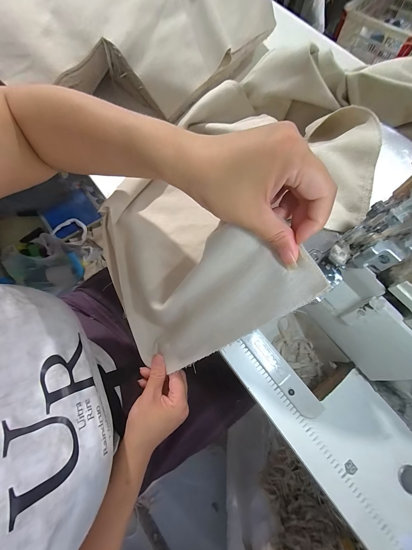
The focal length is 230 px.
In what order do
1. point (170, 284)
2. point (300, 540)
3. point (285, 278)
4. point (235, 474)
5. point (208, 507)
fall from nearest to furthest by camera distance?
point (285, 278)
point (170, 284)
point (300, 540)
point (235, 474)
point (208, 507)

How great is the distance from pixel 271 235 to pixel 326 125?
21.3cm

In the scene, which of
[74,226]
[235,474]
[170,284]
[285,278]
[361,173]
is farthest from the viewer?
[74,226]

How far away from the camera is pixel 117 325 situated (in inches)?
18.62

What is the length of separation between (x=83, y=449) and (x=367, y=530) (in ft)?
0.92

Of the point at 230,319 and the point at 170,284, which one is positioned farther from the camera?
the point at 170,284

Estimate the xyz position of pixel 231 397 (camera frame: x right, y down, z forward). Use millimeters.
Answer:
(44, 210, 397)

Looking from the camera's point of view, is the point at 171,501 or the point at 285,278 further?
the point at 171,501

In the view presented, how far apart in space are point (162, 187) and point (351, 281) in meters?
0.27

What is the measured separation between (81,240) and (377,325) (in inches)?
50.44

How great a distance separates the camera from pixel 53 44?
0.999ft

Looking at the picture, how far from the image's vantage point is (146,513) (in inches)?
31.90

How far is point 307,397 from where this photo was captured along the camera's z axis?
254 mm

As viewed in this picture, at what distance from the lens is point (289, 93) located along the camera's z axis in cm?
31.7

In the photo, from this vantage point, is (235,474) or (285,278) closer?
(285,278)

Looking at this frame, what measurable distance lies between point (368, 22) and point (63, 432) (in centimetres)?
227.5

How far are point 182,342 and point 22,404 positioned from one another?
0.16m

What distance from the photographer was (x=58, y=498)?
0.19 meters

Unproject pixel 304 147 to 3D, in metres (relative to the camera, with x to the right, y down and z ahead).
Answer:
(0.063, -0.081, 0.147)

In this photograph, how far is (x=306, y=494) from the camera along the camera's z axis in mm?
528

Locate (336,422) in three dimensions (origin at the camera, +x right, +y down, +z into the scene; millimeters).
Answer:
(139, 157, 246)

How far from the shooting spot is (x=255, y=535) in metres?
0.53

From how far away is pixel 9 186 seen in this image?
0.779 feet
